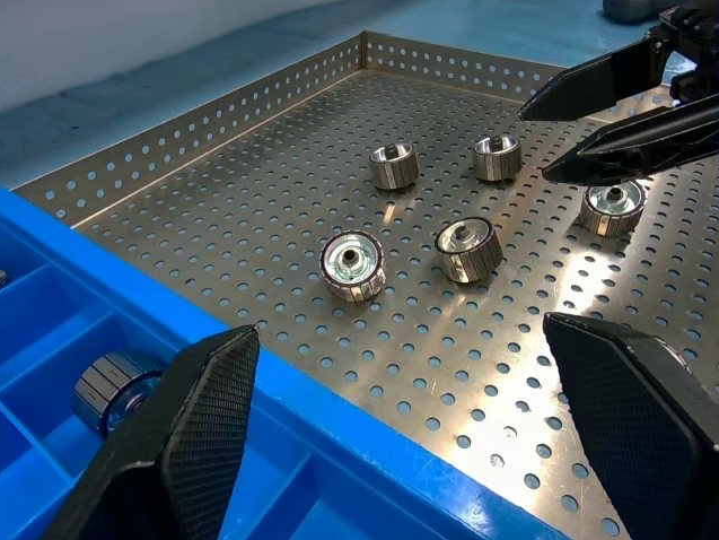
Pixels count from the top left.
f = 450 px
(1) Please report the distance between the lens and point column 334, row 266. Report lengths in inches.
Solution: approximately 10.3 inches
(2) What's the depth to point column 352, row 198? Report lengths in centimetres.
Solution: approximately 34.2 centimetres
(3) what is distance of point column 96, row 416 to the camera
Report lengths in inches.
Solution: approximately 7.2 inches
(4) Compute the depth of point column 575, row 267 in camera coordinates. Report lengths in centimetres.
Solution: approximately 27.6 centimetres
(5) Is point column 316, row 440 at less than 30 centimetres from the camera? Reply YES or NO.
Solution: YES
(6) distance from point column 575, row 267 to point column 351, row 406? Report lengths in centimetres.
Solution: approximately 18.9 centimetres
